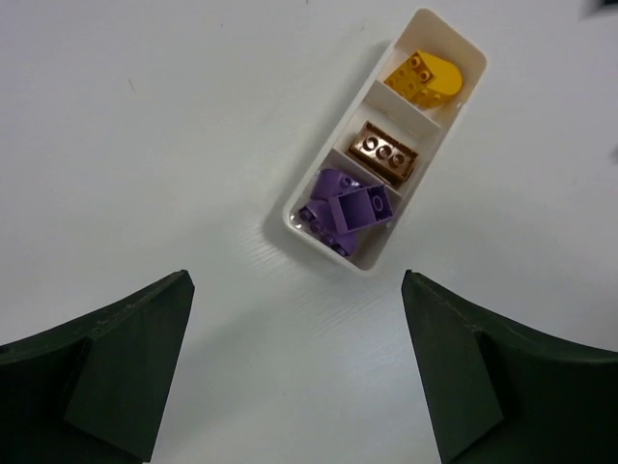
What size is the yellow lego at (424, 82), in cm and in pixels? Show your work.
True span ≈ 5.9 cm
Endpoints: (407, 100), (446, 61)
Span in the image = √((446 − 407)² + (100 − 61)²) = 55 px
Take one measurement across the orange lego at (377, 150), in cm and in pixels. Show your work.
True span ≈ 6.6 cm
Endpoints: (357, 137), (410, 173)
Span in the image = √((410 − 357)² + (173 − 137)²) = 64 px
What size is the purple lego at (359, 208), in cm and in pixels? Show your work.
True span ≈ 5.2 cm
Endpoints: (333, 217), (388, 200)
Span in the image = √((388 − 333)² + (217 − 200)²) = 58 px
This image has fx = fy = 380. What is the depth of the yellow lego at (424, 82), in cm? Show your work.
Depth = focal length × true span ÷ span in the image = 380 × 5.9 ÷ 55 = 40.8 cm
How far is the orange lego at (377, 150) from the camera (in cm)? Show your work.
Depth = focal length × true span ÷ span in the image = 380 × 6.6 ÷ 64 = 39.2 cm
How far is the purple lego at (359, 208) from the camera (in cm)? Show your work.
Depth = focal length × true span ÷ span in the image = 380 × 5.2 ÷ 58 = 34.1 cm
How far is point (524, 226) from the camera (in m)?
0.439
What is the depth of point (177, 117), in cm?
35.5
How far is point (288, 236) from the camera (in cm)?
36.8
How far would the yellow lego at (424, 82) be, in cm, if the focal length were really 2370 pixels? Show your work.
Depth = focal length × true span ÷ span in the image = 2370 × 5.9 ÷ 55 = 254.2 cm
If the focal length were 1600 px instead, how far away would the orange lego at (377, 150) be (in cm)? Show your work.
Depth = focal length × true span ÷ span in the image = 1600 × 6.6 ÷ 64 = 165.0 cm
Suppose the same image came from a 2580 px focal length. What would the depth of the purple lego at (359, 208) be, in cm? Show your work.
Depth = focal length × true span ÷ span in the image = 2580 × 5.2 ÷ 58 = 231.3 cm
